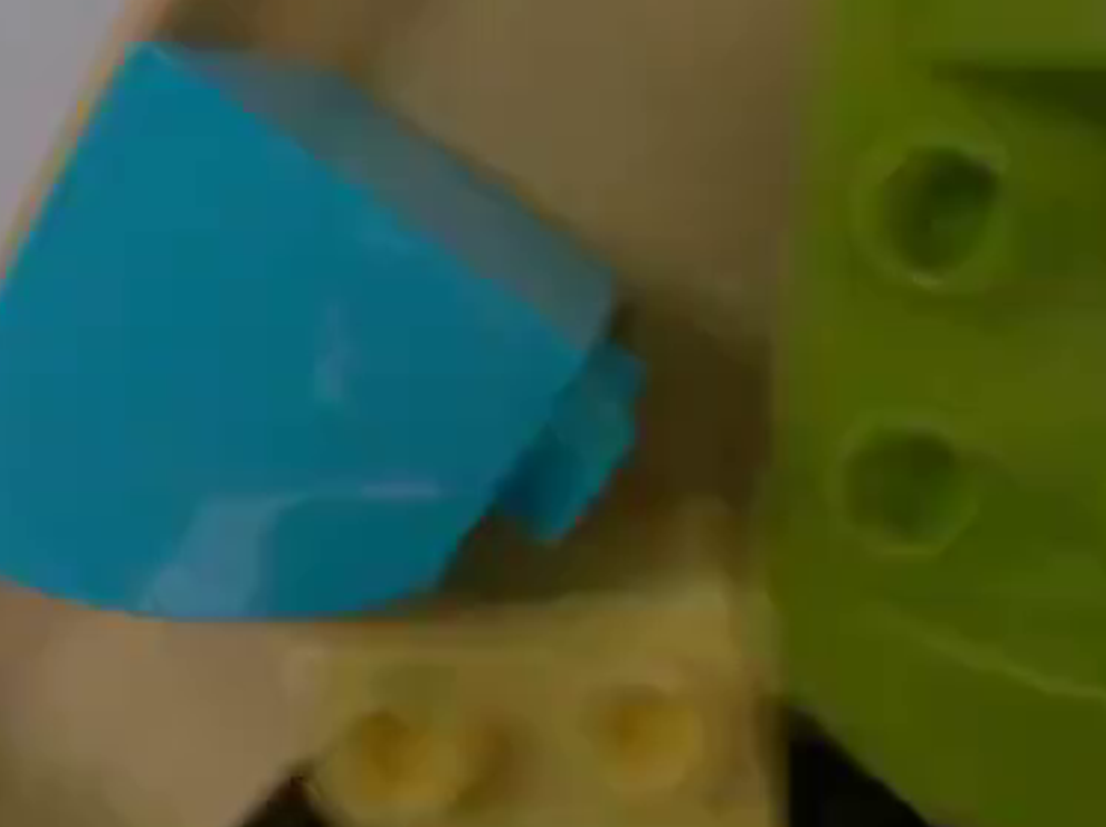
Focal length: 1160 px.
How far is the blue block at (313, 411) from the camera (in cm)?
6.3
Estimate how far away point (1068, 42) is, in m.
0.060
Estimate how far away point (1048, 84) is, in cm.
6.3
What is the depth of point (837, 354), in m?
0.072
